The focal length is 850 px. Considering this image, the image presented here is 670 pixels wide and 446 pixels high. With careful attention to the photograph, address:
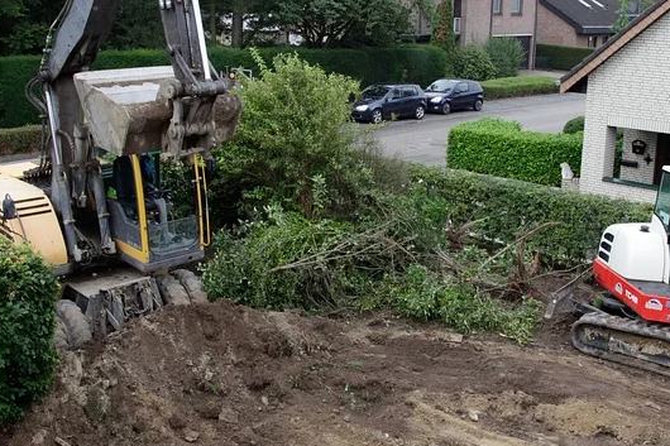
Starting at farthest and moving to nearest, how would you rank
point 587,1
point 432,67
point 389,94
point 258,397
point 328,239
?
point 587,1
point 432,67
point 389,94
point 328,239
point 258,397

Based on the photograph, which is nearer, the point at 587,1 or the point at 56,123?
the point at 56,123

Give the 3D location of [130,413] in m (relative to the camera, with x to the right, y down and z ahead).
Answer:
(-2.26, 2.12, 9.70)

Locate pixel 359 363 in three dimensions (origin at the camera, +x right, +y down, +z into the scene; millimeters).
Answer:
(329, 1839, 11262)

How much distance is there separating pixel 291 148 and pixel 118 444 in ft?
21.7

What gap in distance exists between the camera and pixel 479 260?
14.6 metres

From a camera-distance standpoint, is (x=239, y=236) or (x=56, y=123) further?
(x=239, y=236)

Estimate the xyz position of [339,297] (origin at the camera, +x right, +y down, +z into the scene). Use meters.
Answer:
(0.07, 1.16, 13.32)

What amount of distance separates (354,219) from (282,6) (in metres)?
22.7

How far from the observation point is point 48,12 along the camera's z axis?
106 feet

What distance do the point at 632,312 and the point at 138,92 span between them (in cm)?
733

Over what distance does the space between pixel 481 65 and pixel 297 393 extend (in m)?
40.9

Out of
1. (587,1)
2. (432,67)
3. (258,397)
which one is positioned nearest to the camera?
(258,397)

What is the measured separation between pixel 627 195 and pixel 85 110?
12692 mm

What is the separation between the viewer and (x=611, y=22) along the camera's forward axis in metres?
62.4

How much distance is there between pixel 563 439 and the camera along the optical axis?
937 cm

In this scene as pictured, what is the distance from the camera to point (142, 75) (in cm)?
1151

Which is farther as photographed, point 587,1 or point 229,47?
point 587,1

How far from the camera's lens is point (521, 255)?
13.7 m

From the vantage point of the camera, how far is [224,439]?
943cm

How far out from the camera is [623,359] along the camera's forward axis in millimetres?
11509

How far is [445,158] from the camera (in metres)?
27.3

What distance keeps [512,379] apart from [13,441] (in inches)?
228
